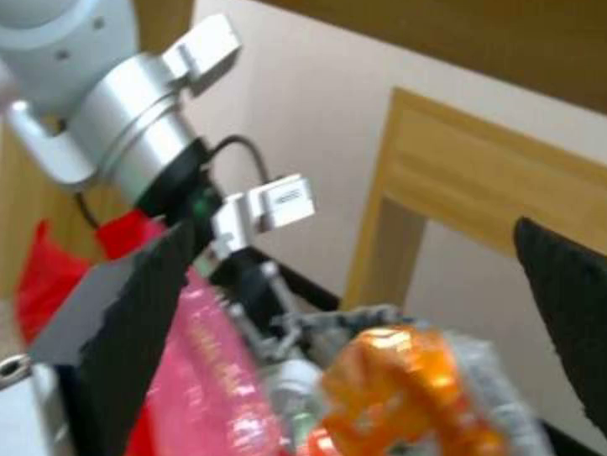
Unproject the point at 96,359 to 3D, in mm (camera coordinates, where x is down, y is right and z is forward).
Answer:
(18, -38, 76)

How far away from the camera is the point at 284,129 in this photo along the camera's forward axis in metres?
1.22

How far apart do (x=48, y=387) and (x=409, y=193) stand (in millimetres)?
406

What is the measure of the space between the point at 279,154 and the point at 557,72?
0.77 metres

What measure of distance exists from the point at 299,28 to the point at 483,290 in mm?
730

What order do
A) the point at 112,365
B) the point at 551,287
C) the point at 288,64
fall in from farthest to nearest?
the point at 288,64
the point at 551,287
the point at 112,365

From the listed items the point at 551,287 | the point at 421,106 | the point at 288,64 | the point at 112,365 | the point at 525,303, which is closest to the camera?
the point at 112,365

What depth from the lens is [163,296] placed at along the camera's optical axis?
0.342 ft

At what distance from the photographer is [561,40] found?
60.7cm

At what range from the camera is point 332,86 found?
113.7 cm

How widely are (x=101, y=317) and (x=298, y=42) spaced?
1.16 meters

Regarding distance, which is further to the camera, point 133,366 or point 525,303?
point 525,303

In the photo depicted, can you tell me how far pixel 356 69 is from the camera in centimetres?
109.8

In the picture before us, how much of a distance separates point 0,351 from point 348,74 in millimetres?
887

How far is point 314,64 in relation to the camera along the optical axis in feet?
3.78

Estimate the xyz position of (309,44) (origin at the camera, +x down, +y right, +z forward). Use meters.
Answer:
(-0.387, 0.018, 1.150)

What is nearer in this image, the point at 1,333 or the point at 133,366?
the point at 133,366

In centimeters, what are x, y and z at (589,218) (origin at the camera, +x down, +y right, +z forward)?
(-0.7, 26.5, 36.3)

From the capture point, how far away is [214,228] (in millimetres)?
285

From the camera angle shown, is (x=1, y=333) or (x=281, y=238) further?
(x=281, y=238)

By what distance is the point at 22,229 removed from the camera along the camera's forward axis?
79.6cm

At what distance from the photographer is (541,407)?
3.170 feet

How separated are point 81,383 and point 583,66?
0.73 meters
